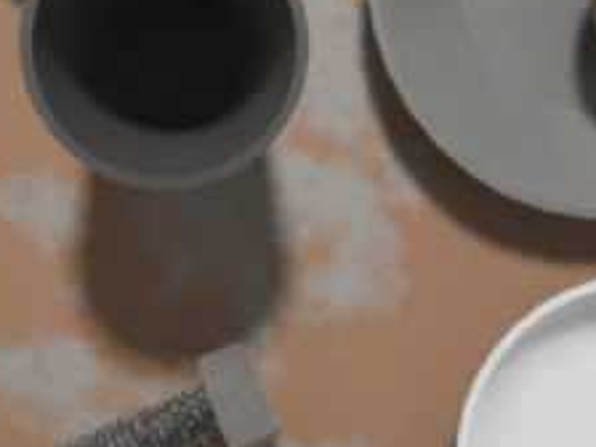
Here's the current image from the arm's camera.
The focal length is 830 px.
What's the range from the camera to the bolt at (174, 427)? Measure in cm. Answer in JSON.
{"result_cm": 26.3}

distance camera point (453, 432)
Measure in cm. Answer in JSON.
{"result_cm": 29.9}

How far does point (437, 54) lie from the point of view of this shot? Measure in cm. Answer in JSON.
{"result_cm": 26.9}

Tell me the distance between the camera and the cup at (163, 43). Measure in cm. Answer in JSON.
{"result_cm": 26.6}

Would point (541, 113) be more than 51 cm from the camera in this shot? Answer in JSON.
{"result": false}

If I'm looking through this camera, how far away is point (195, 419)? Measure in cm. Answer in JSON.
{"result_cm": 26.4}

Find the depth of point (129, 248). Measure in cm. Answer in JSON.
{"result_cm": 27.7}

